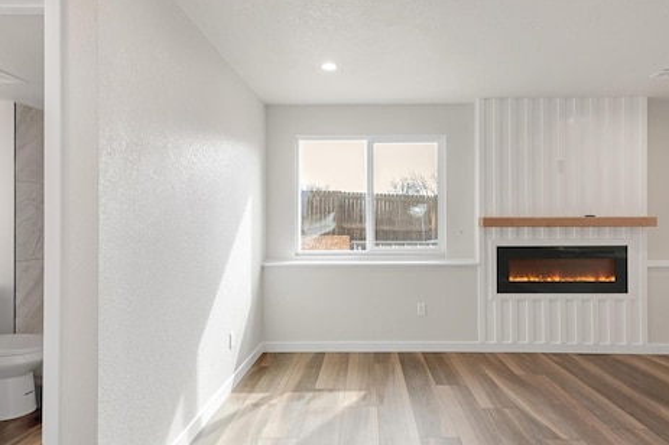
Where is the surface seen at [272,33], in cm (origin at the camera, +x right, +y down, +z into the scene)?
(-39, -121, 284)

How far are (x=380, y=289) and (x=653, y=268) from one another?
275cm

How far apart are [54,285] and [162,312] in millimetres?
638

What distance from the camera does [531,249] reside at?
433cm

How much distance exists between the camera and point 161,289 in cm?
224

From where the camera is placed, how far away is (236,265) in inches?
140

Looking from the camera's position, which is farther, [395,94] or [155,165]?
[395,94]

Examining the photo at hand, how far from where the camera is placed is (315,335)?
14.8 feet

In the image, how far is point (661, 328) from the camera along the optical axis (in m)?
4.22

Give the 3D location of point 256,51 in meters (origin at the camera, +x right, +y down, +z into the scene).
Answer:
(-0.55, -1.21, 3.14)

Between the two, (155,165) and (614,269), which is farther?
(614,269)

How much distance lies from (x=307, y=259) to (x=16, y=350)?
8.31 ft

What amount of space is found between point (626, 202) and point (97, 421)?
15.3 feet

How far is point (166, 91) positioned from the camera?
2306 millimetres

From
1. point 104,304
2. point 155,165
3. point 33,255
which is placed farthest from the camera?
point 33,255

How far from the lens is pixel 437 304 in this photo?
173 inches

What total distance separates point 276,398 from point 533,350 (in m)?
2.61

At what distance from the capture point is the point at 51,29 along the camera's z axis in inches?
66.8

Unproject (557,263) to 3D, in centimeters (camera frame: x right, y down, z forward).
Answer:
(227, 42, 433)

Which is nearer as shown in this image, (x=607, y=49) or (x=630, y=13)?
(x=630, y=13)

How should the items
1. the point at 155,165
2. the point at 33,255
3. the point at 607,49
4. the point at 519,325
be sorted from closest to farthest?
the point at 155,165, the point at 607,49, the point at 33,255, the point at 519,325

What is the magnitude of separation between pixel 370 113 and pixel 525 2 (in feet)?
7.91

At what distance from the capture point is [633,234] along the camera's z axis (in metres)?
4.23
